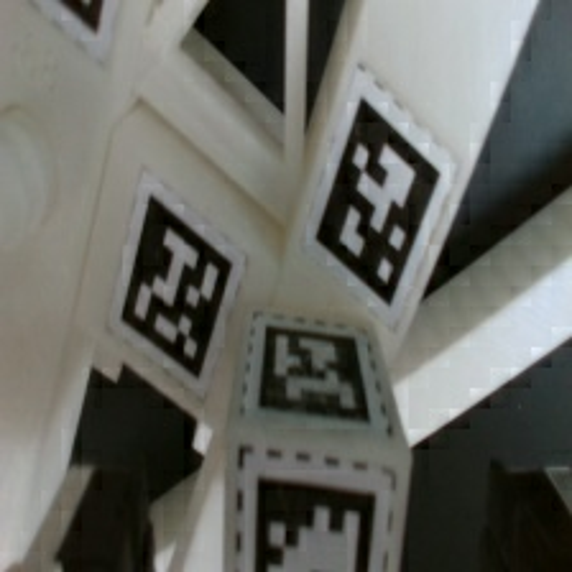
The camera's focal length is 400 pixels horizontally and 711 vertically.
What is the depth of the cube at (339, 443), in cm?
6.6
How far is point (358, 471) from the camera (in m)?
0.067
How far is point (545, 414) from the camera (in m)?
0.219
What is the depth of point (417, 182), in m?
0.088
